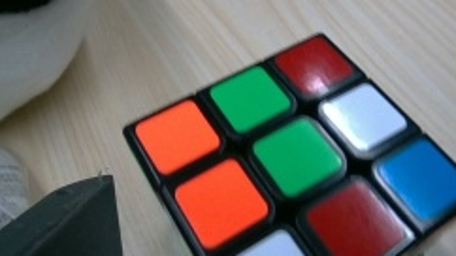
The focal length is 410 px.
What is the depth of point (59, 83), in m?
0.169
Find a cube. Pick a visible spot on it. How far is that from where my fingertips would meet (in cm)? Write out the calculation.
Where the fingertips would meet: at (310, 185), depth ≈ 11.2 cm
Cube: at (304, 191), depth ≈ 9.2 cm
Forward = object depth - fingertip depth = 9.2 - 11.2 = -2.0 cm
Right of the fingertips ≈ -0.3 cm
Down from the fingertips ≈ 0.0 cm
Distance = √(forward² + right² + down²) = √((-2.0)² + (-0.3)² + 0.0²) = 2.0 cm
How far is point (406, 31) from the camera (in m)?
0.189
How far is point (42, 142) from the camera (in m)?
0.154
